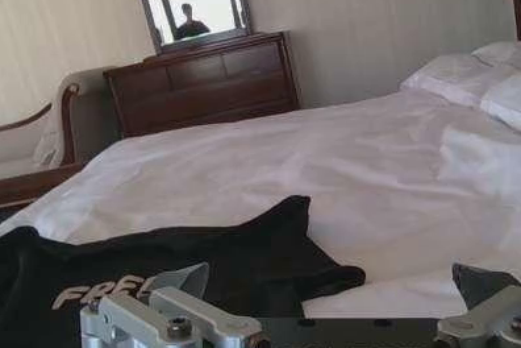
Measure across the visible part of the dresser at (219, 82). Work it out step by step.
Real size ≈ 114.8 cm
Opposite edges: (114, 103), (291, 69)
Size in pixels = sqrt((291 - 114)^2 + (103 - 69)^2) = 180 px
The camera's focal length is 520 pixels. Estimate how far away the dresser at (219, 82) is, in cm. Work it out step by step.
Distance from the camera = focal length * real size / size in pixels = 520 * 114.8 / 180 = 331.6 cm
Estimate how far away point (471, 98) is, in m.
1.24
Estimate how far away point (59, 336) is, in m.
0.55
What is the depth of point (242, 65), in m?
3.21
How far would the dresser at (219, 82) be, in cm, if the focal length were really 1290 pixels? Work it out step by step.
Distance from the camera = focal length * real size / size in pixels = 1290 * 114.8 / 180 = 822.7 cm
